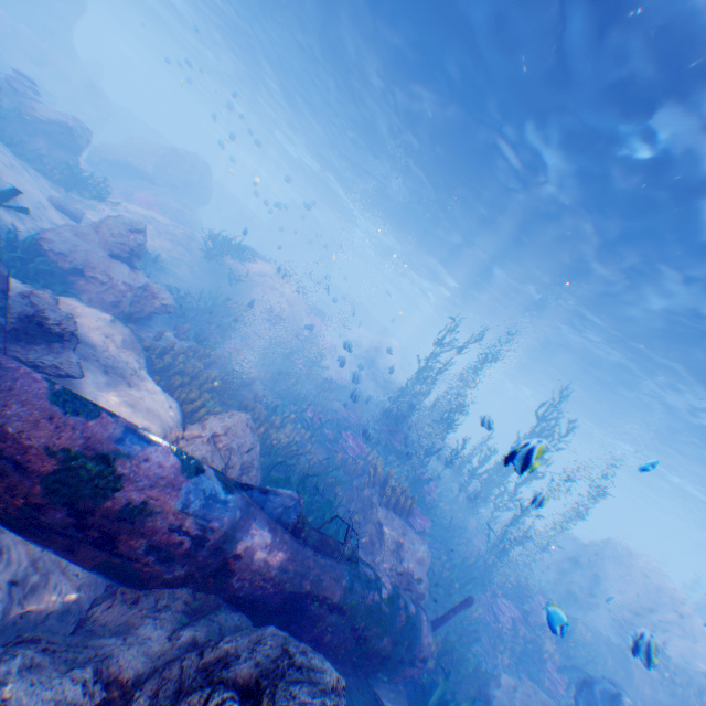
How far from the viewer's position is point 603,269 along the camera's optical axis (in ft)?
47.7

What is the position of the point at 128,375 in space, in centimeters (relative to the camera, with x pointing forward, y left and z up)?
(662, 421, -42)

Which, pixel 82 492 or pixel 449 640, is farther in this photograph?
pixel 449 640

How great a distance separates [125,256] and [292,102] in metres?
20.8

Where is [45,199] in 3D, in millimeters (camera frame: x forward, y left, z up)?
(11633, 10124, 5071)

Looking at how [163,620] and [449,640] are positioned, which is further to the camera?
[449,640]

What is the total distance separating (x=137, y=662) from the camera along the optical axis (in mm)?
2836

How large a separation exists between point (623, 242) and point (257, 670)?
51.2 ft

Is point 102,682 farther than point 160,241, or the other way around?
point 160,241

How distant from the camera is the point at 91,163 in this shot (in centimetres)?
2150

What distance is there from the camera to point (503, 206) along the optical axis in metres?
16.1

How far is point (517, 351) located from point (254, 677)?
35.8m

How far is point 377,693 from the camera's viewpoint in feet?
17.6

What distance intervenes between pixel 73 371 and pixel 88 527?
10.2 feet

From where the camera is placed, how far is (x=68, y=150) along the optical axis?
1592 centimetres

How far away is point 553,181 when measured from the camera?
41.4ft

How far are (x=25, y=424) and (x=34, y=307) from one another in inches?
134

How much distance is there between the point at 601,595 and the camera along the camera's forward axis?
20.4 metres

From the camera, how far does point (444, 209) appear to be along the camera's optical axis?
68.2ft

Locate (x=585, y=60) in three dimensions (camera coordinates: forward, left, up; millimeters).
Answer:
(8586, -5648, 7124)

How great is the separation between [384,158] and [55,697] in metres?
23.7

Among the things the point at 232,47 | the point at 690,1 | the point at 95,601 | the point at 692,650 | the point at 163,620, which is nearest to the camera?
the point at 163,620

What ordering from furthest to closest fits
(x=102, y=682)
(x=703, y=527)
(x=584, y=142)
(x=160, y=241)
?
(x=703, y=527), (x=160, y=241), (x=584, y=142), (x=102, y=682)
